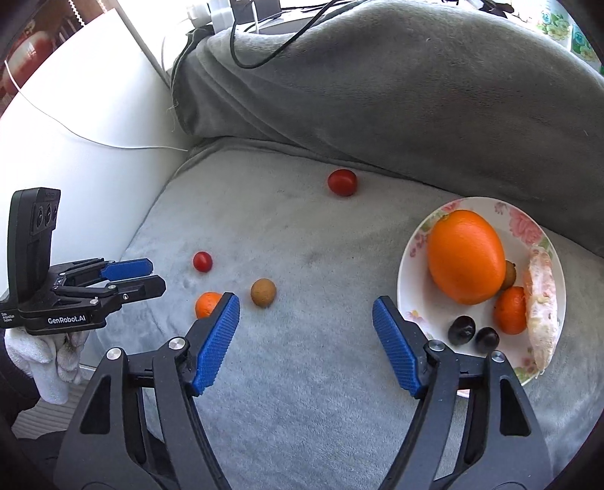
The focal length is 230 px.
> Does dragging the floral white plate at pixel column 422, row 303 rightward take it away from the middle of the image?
yes
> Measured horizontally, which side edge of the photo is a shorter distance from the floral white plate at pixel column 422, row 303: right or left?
right
